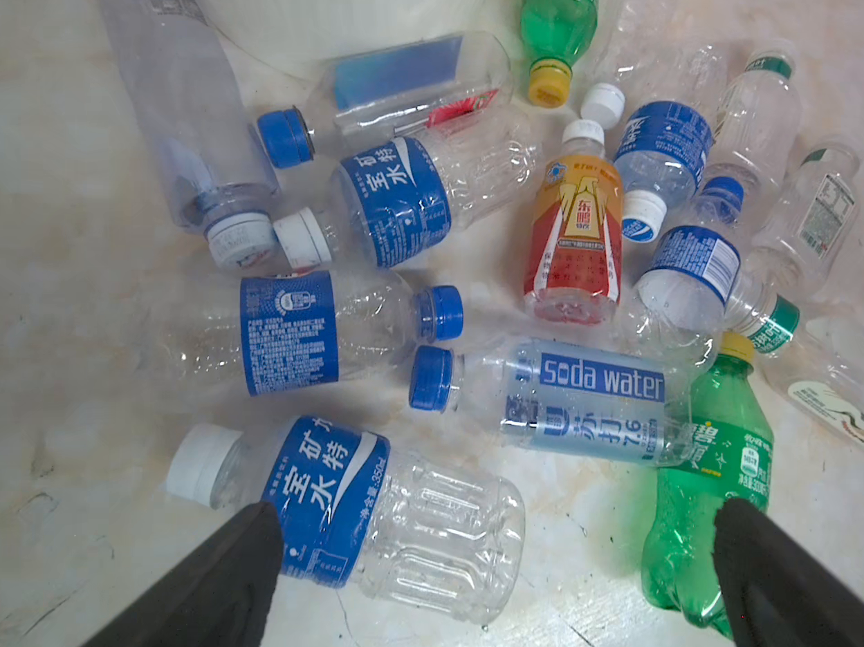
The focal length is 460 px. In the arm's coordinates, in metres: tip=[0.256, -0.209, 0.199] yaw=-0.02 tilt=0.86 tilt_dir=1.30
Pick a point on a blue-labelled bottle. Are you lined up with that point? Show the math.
Blue-labelled bottle: pixel (353, 511)
Going straight down, the gripper lands at: (410, 489)
Offset right in the picture ≈ -0.026 m
Offset up in the picture ≈ -0.008 m
Picture right, in the arm's axes = (cos(yaw), sin(yaw)) = (cos(-0.02), sin(-0.02)) = (1.000, -0.020)
Picture up, in the arm's axes = (-sin(yaw), cos(yaw)) = (0.020, 1.000)
Move = offset right * picture right + offset up * picture up = -0.026 * (1.000, -0.020) + (-0.008) * (0.020, 1.000) = (-0.026, -0.007) m
Target = tip + move = (0.256, -0.209) + (-0.026, -0.007) = (0.230, -0.216) m
Length of the move = sqrt((-0.026)^2 + (-0.007)^2) = 0.027 m
Lined up (within 0.02 m)? 0.027 >= 0.02, so no
